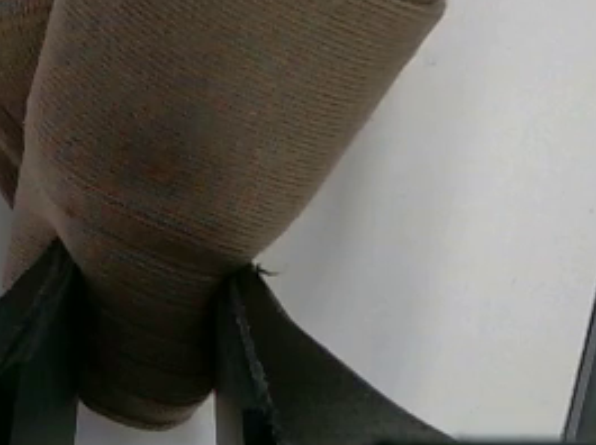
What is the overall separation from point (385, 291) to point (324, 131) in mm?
68

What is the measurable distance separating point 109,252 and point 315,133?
0.03 meters

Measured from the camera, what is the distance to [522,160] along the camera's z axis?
0.639 ft

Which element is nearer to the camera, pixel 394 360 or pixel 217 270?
pixel 217 270

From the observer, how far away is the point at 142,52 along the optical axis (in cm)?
11.6

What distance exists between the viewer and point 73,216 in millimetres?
125

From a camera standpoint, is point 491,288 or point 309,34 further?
point 491,288

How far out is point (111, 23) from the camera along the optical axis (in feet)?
0.38

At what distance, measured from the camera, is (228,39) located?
0.11 m

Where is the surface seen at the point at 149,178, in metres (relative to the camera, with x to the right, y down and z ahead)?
(-0.021, -0.006, 0.121)

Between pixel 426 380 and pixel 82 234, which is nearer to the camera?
pixel 82 234

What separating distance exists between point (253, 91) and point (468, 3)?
87 millimetres

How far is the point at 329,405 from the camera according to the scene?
0.09m

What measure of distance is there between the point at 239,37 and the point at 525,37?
9.8cm

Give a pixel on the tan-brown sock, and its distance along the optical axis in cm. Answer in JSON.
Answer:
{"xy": [192, 111], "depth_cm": 11.7}

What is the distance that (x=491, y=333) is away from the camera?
0.19 m

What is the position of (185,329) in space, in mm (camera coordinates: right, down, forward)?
(-17, 16, 130)

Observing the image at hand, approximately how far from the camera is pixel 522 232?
0.642ft
